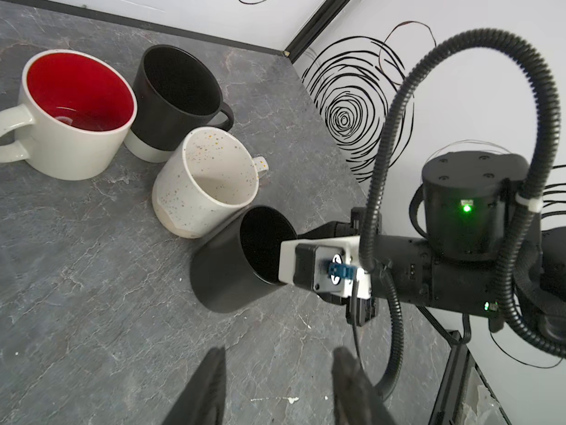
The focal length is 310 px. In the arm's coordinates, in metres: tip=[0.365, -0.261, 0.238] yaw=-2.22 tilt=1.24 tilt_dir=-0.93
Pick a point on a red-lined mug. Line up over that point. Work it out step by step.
Red-lined mug: pixel (70, 128)
Where the gripper would land: (86, 415)
Gap right in the picture ≈ -0.088 m
Gap up in the picture ≈ 0.166 m
Picture right, in the arm's axes = (cos(yaw), sin(yaw)) = (cos(-2.22), sin(-2.22)) = (-0.605, -0.797)
Picture up, in the arm's axes = (-sin(yaw), cos(yaw)) = (0.797, -0.605)
Move = gap right × picture right + gap up × picture up = -0.088 × (-0.605, -0.797) + 0.166 × (0.797, -0.605) = (0.186, -0.030) m
New position = tip + move = (0.365, -0.261) + (0.186, -0.030) = (0.551, -0.291) m
Distance to move = √(0.186² + (-0.030)²) = 0.188 m
Lined up before moving (within 0.02 m)? 0.188 ≥ 0.02, so no
